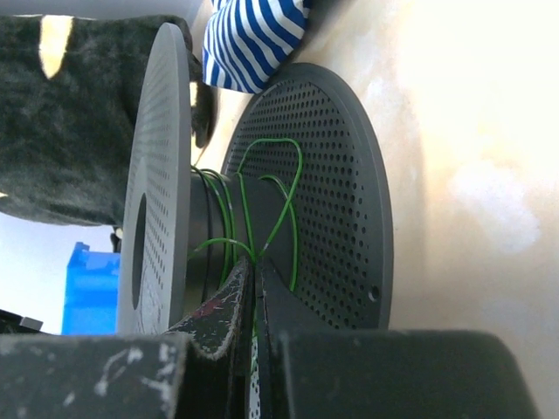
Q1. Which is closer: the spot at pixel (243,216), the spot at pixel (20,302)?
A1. The spot at pixel (243,216)

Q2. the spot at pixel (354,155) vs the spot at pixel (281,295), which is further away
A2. The spot at pixel (354,155)

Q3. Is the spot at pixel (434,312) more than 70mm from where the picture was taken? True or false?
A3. True

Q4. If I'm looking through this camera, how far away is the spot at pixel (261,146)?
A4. 210mm

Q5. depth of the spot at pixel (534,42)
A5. 84mm

